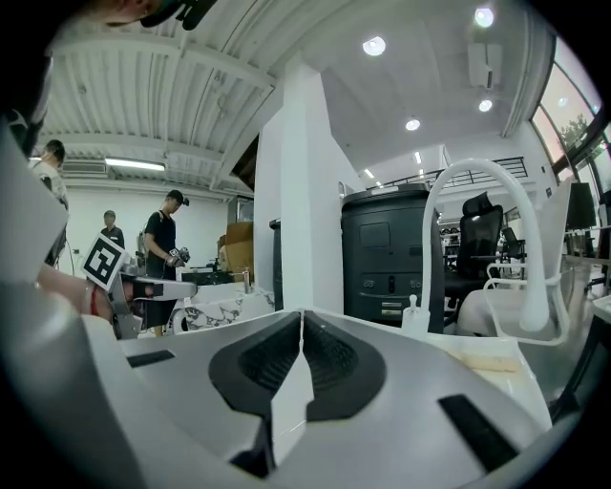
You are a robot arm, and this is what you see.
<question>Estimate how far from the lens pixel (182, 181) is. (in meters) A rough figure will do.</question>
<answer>2.8 m.</answer>
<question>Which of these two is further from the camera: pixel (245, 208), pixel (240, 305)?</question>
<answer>Pixel (245, 208).</answer>
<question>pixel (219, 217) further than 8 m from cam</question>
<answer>No.</answer>
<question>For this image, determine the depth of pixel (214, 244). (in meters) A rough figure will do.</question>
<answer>3.3 m.</answer>
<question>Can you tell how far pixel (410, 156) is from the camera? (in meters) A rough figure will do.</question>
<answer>4.3 m.</answer>
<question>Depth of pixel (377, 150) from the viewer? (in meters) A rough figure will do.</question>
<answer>4.7 m.</answer>
